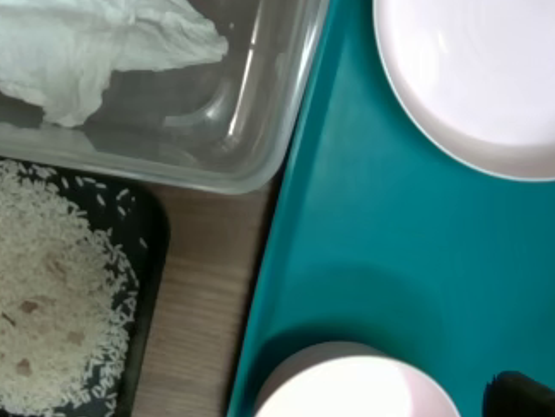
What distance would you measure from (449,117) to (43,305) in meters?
0.25

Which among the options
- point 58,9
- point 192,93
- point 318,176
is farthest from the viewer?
point 318,176

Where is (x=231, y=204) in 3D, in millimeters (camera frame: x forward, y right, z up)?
(313, -27, 2)

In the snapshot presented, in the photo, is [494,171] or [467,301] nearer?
[494,171]

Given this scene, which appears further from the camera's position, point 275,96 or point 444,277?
point 444,277

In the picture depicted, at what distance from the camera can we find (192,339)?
1.061 feet

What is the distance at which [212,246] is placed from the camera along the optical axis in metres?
0.32

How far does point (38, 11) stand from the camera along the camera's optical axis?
0.25 metres

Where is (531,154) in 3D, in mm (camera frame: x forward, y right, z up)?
(326, 142, 31)

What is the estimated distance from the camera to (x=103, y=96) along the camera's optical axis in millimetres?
269

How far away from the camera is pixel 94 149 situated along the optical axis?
244 mm

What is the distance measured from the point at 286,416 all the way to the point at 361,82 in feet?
0.64

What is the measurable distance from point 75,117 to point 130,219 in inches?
2.59

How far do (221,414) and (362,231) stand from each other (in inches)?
5.46

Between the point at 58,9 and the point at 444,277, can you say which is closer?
the point at 58,9

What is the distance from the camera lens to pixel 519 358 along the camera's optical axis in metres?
0.35

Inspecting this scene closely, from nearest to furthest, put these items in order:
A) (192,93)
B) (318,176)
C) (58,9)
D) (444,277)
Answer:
(58,9)
(192,93)
(318,176)
(444,277)

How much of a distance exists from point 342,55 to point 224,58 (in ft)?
0.21

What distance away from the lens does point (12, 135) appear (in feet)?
0.72

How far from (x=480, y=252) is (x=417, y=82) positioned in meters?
0.11

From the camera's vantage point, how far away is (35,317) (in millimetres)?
301

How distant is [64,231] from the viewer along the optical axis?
0.30 metres

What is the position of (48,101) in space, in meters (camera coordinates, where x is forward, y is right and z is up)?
(0.263, -0.113, 0.053)
